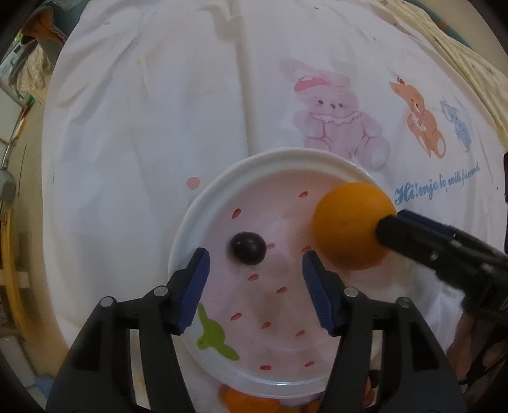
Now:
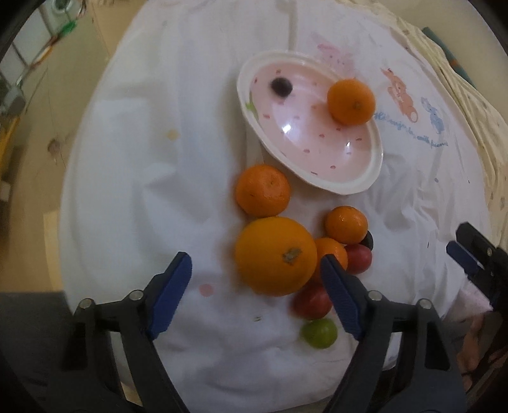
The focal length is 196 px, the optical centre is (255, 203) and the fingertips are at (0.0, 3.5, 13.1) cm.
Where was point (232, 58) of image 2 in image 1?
[160, 217]
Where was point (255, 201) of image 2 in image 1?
out of view
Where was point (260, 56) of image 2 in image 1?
[201, 201]
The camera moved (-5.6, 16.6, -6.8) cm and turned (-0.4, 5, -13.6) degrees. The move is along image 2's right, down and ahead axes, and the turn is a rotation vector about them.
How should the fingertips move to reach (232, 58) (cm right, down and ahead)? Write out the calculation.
Match in image 1: (160, 217)
Lens distortion: too large to triangulate
Estimated depth ≈ 18.9 cm
Right of the camera ≈ -2.8 cm
Down from the camera ≈ -17.7 cm
Offset = (right, down, depth) - fingertips = (-2.8, -17.7, 18.9) - (0.0, 3.5, 13.1) = (-2.8, -21.2, 5.8) cm
If I closed now, would that point be between the fingertips? no
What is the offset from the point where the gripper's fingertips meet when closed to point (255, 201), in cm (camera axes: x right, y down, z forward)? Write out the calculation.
Match in image 1: out of view, so can't triangulate
Estimated depth ≈ 14.9 cm
Right of the camera = (x - centre x) * depth / focal length = (255 - 255) * 14.9 / 196 = 0.0 cm
Down from the camera = (y - centre y) * depth / focal length = (201 - 203) * 14.9 / 196 = -0.2 cm
Offset = (right, down, depth) - fingertips = (0.0, -0.2, 14.9) - (0.0, 3.5, 13.1) = (0.0, -3.7, 1.8) cm
If I closed now, would that point be between the fingertips? no
